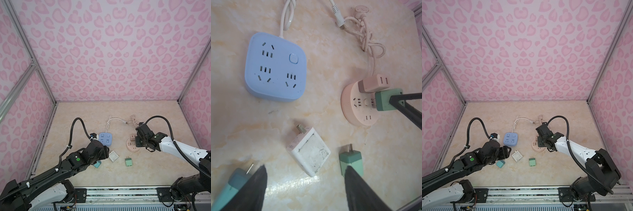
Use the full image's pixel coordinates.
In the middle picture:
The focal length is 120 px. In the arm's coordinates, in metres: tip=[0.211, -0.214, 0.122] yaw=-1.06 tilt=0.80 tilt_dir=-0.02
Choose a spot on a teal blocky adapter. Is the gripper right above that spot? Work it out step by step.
Teal blocky adapter: pixel (232, 184)
Where the gripper would land: (273, 151)
Offset right in the image ~ -0.054 m
Offset up in the image ~ -0.029 m
Image right, in the arm's axes = (cos(yaw), sin(yaw)) = (cos(-1.06), sin(-1.06)) = (0.489, -0.872)
Image up, in the arm's axes = (-sin(yaw), cos(yaw)) = (0.872, 0.489)
Move = offset right * image right + offset up * image up = -0.054 * (0.489, -0.872) + (-0.029) * (0.872, 0.489) = (-0.052, 0.033) m
Goal = tip + move = (0.211, -0.214) + (-0.052, 0.033) = (0.159, -0.181) m
Distance to move = sqrt((-0.052)**2 + 0.033**2) = 0.062 m
Lined up (within 0.02 m)? 0.062 >= 0.02, so no
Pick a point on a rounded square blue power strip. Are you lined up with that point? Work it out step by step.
Rounded square blue power strip: pixel (275, 67)
Where the gripper would land: (273, 151)
Offset right in the image ~ -0.009 m
Offset up in the image ~ 0.123 m
Image right, in the arm's axes = (cos(yaw), sin(yaw)) = (cos(-1.06), sin(-1.06)) = (0.489, -0.872)
Image up, in the arm's axes = (-sin(yaw), cos(yaw)) = (0.872, 0.489)
Move = offset right * image right + offset up * image up = -0.009 * (0.489, -0.872) + 0.123 * (0.872, 0.489) = (0.103, 0.068) m
Goal = tip + move = (0.211, -0.214) + (0.103, 0.068) = (0.314, -0.146) m
Distance to move = sqrt(0.103**2 + 0.068**2) = 0.123 m
Lined up (within 0.02 m)? 0.123 >= 0.02, so no
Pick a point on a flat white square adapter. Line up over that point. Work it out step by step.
Flat white square adapter: pixel (310, 153)
Where the gripper would land: (273, 151)
Offset right in the image ~ 0.052 m
Offset up in the image ~ -0.004 m
Image right, in the arm's axes = (cos(yaw), sin(yaw)) = (cos(-1.06), sin(-1.06)) = (0.489, -0.872)
Image up, in the arm's axes = (-sin(yaw), cos(yaw)) = (0.872, 0.489)
Move = offset right * image right + offset up * image up = 0.052 * (0.489, -0.872) + (-0.004) * (0.872, 0.489) = (0.022, -0.047) m
Goal = tip + move = (0.211, -0.214) + (0.022, -0.047) = (0.233, -0.261) m
Distance to move = sqrt(0.022**2 + (-0.047)**2) = 0.052 m
Lined up to begin with (within 0.02 m)? 0.052 >= 0.02, so no
